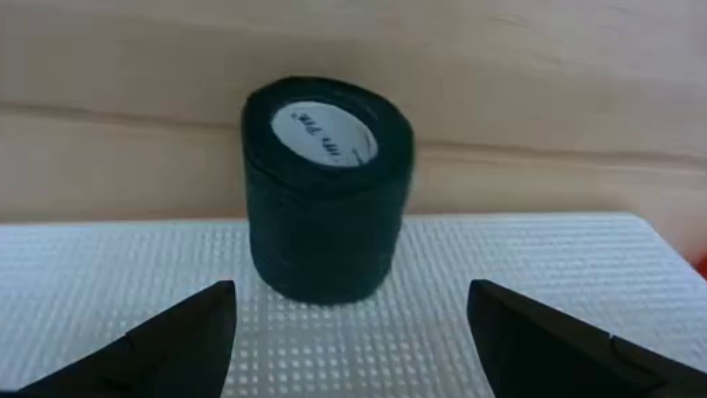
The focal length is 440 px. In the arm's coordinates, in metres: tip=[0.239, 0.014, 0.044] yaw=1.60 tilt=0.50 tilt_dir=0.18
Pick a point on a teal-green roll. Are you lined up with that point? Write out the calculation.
Teal-green roll: pixel (327, 190)
Going straight down, the gripper lands at: (350, 259)
Offset right in the picture ≈ -0.006 m
Offset up in the picture ≈ 0.024 m
Picture right, in the arm's axes = (cos(yaw), sin(yaw)) = (cos(1.60), sin(1.60)) = (-0.029, 1.000)
Picture up, in the arm's axes = (-sin(yaw), cos(yaw)) = (-1.000, -0.029)
Move = offset right · picture right + offset up · picture up = -0.006 · (-0.029, 1.000) + 0.024 · (-1.000, -0.029) = (-0.024, -0.007) m
Goal = tip + move = (0.239, 0.014) + (-0.024, -0.007) = (0.215, 0.007) m
Distance to move = √((-0.024)² + (-0.007)²) = 0.025 m
Lined up (within 0.02 m)? 0.025 ≥ 0.02, so no
